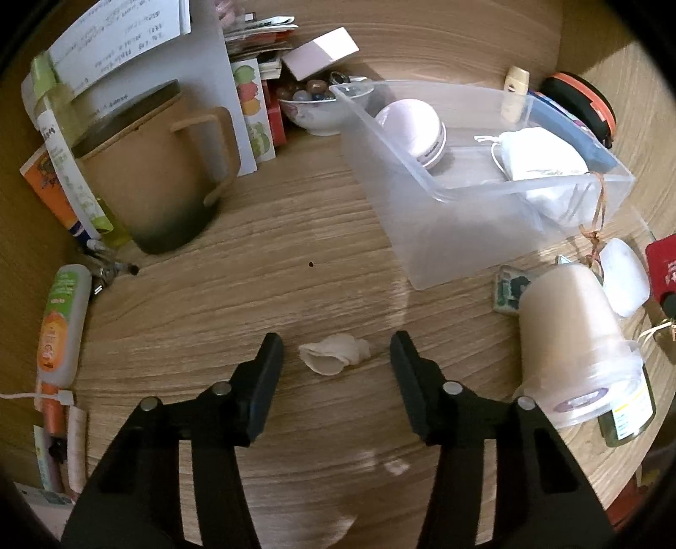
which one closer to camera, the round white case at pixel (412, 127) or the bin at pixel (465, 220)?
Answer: The bin.
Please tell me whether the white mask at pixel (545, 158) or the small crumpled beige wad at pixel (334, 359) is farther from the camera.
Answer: The white mask.
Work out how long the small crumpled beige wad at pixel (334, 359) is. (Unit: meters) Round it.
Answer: 0.03 m.
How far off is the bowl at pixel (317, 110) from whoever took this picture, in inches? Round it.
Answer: 8 in.
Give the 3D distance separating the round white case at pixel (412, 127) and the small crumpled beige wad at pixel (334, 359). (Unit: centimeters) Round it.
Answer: 16 cm.
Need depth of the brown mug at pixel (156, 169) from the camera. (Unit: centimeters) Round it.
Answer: 12 cm.
